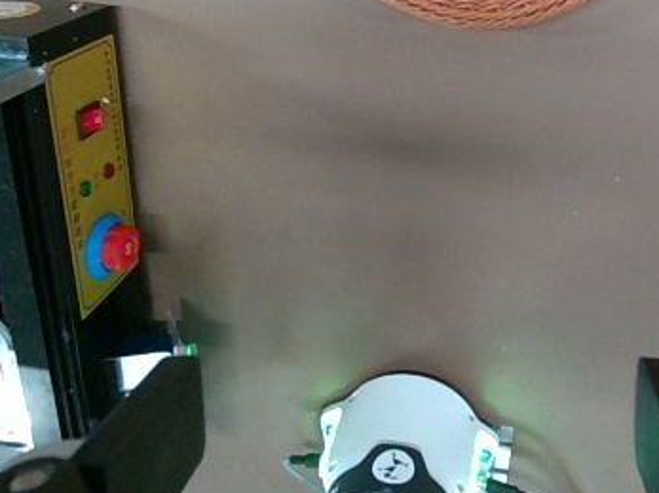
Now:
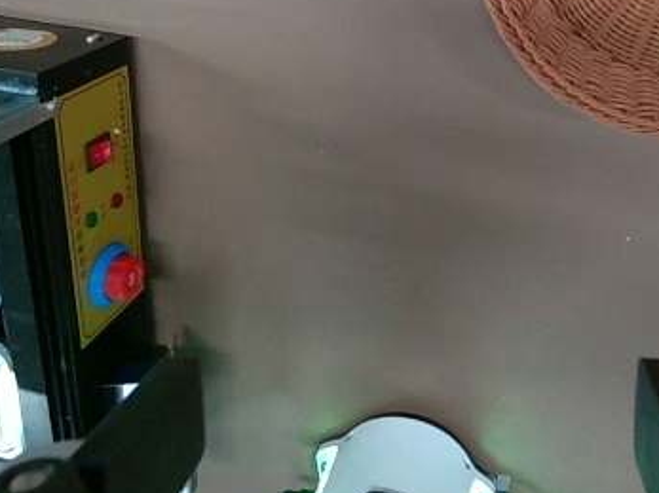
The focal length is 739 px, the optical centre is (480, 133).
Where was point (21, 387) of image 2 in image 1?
[22, 364]
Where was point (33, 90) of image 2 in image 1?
[22, 54]
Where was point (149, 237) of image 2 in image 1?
[141, 210]
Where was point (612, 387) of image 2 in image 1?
[609, 329]
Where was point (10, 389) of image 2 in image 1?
[10, 368]
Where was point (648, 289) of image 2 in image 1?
[639, 228]
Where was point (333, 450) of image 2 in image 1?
[337, 412]
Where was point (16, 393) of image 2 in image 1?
[16, 371]
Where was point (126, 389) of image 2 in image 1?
[125, 367]
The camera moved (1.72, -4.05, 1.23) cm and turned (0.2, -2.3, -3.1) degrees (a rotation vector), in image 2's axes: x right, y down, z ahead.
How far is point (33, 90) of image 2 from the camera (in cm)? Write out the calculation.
Same point in image 1: (22, 54)
Lens distortion: small
Corrected for the turn = (22, 54) rotated by (-0.2, 2.3, 3.1) degrees = (67, 35)
Parallax in y = 35 − 90 = -55 px
Pixels from centre = 35 − 133 = -98 px
Depth = (focal length × move down − pixels from centre × move ahead) / parallax = (739 × (-4.05) − (-98) × 1.23) / (-55) = (-2992.95 − (-120.54)) / (-55) = -2872.41 / (-55) = 52.2 cm
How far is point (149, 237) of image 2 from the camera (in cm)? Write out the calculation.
Same point in image 1: (141, 210)
Lens distortion: small
Corrected for the turn = (141, 210) rotated by (-0.2, 2.3, 3.1) degrees = (173, 194)
Parallax in y = 194 − 237 = -43 px
Pixels from centre = 194 − 133 = 61 px
Depth = (focal length × move down − pixels from centre × move ahead) / parallax = (739 × (-4.05) − 61 × 1.23) / (-43) = (-2992.95 − 75.03) / (-43) = -3067.98 / (-43) = 71.3 cm
